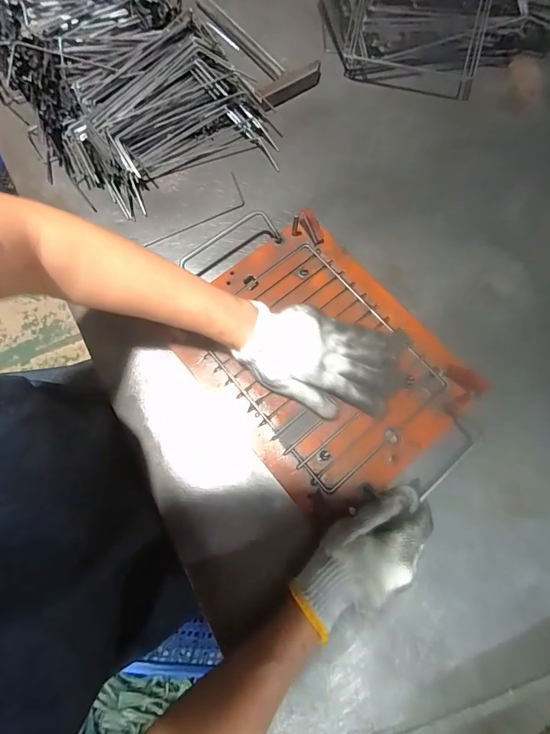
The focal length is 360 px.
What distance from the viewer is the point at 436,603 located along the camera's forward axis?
35.5cm

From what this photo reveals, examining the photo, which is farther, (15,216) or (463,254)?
(463,254)

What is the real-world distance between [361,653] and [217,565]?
160 mm

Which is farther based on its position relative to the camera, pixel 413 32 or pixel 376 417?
pixel 413 32

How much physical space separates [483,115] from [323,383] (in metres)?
0.50

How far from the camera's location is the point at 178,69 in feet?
1.59

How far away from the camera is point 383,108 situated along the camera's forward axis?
0.55 m

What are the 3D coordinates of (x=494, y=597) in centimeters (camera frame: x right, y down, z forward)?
(22.0, 23.0, 36.0)

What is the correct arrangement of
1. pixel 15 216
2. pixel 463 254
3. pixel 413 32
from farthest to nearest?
pixel 413 32 → pixel 463 254 → pixel 15 216

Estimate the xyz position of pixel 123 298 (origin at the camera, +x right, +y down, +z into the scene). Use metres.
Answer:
(-0.135, -0.061, 0.322)

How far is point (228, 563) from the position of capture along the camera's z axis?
1.207ft

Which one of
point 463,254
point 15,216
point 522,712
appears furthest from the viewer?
point 463,254

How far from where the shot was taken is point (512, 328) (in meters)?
0.45

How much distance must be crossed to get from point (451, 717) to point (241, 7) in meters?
1.05

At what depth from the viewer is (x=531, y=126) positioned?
1.774 ft

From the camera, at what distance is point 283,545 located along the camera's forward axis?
1.197ft

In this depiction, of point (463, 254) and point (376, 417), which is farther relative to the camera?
point (463, 254)

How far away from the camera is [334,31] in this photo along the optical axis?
0.57m

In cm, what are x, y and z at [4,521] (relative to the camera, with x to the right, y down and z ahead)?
(-15.4, 8.8, 20.5)

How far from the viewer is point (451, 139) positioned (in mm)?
518

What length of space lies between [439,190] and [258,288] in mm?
294

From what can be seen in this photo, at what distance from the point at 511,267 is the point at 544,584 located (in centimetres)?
36.7

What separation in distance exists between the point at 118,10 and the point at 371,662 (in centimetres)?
87.7
